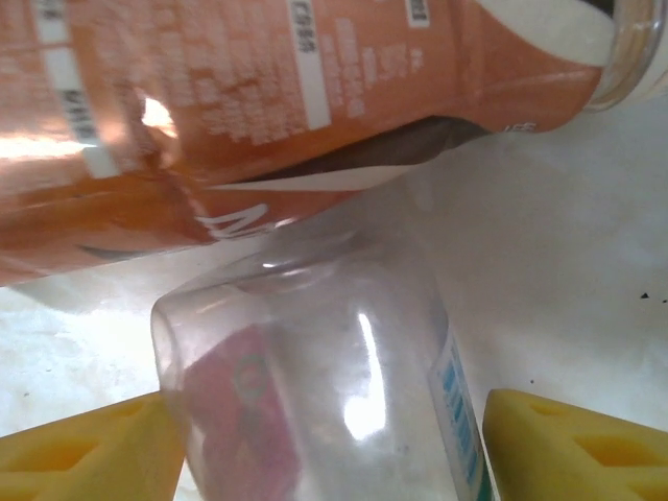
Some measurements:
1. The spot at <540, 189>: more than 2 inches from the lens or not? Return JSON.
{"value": true}
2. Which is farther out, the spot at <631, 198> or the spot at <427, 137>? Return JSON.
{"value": "spot at <631, 198>"}
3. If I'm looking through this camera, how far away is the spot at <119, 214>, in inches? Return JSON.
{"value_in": 2.4}
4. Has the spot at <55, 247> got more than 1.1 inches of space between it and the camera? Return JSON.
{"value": true}
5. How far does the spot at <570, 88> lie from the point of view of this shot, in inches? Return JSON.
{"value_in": 2.9}
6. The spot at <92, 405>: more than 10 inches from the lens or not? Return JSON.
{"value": false}
